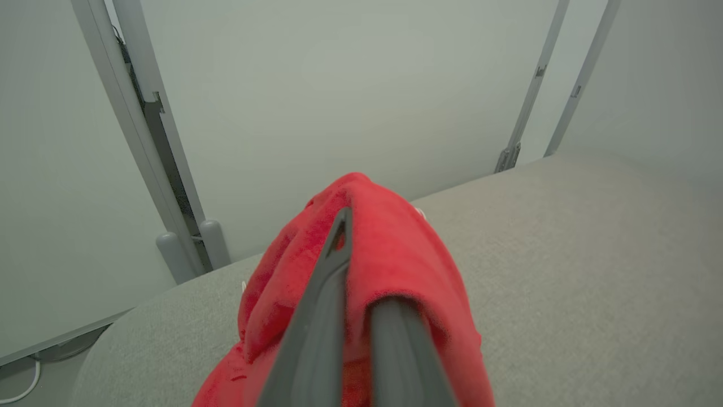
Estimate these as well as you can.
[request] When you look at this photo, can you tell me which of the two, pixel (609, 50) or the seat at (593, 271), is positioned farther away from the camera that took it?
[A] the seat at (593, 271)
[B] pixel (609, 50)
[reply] [B] pixel (609, 50)
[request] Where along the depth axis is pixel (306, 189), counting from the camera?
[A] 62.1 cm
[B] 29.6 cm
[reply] [A] 62.1 cm
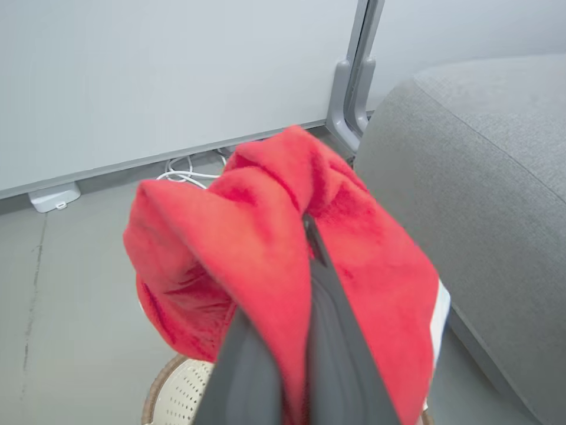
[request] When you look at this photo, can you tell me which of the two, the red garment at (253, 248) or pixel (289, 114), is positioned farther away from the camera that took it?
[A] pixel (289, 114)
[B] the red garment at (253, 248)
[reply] [A] pixel (289, 114)
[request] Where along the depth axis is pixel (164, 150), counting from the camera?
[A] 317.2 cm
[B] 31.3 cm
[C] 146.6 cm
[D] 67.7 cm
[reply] [D] 67.7 cm
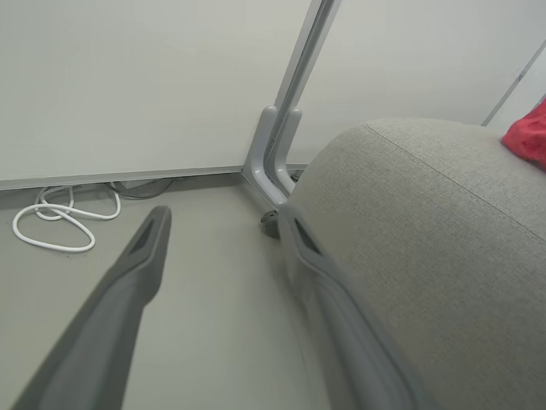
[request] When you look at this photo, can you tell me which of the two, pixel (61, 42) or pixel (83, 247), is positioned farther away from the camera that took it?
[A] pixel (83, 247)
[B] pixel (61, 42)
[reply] [A] pixel (83, 247)
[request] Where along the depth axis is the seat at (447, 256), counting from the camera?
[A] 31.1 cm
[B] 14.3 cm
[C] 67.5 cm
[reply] [A] 31.1 cm
